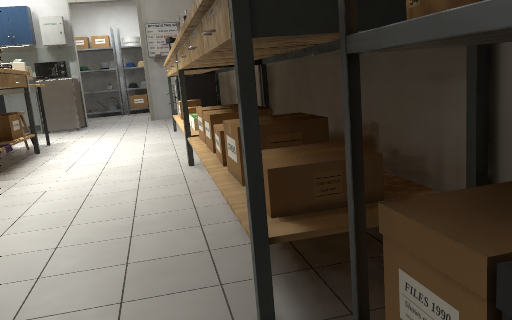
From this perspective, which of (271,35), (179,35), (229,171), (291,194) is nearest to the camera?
(271,35)

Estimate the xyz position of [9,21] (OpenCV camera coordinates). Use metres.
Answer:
(-3.945, -2.216, 7.102)

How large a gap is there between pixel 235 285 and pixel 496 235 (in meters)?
0.910

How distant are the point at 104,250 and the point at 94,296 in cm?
40.3

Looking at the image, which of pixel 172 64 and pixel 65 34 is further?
pixel 65 34

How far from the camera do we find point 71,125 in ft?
23.699

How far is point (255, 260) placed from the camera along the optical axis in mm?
1088

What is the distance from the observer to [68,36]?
753.0 cm

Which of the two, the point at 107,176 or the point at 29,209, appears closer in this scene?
the point at 29,209

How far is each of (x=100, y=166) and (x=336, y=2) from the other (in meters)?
3.071

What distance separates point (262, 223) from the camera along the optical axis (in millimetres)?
1075

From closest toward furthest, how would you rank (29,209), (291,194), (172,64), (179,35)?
(291,194)
(179,35)
(29,209)
(172,64)

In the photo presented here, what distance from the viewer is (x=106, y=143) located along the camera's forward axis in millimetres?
5225

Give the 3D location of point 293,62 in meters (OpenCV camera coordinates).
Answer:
(0.237, -0.617, 2.811)

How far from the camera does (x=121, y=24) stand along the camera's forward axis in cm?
1009.6

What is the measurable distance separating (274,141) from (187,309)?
0.705m

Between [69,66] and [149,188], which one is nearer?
[149,188]

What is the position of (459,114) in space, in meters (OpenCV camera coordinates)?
(0.609, -0.136, 1.328)

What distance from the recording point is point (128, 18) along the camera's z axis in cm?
1010.8

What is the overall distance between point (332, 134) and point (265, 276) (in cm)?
134.8

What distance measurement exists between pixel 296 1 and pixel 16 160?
4271 mm

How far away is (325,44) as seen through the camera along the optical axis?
211.3cm

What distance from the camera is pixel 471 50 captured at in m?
1.147
